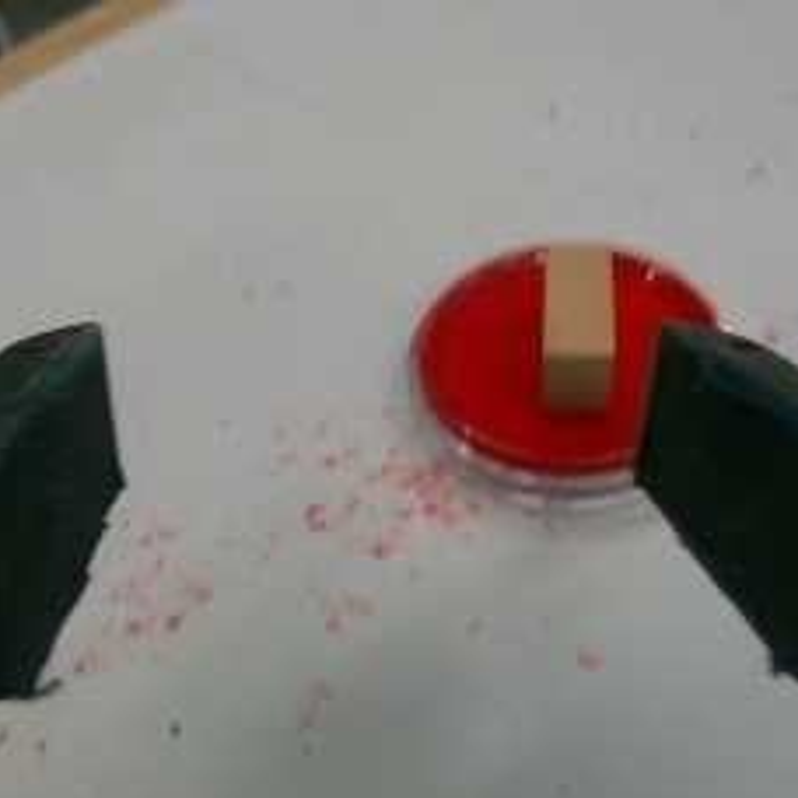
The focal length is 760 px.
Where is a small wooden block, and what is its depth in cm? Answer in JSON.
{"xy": [579, 341], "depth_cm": 16.9}
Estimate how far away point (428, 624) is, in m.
0.164
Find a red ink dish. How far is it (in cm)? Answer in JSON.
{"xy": [554, 456], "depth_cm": 17.2}
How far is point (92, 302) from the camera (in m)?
0.252
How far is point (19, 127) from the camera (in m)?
0.330
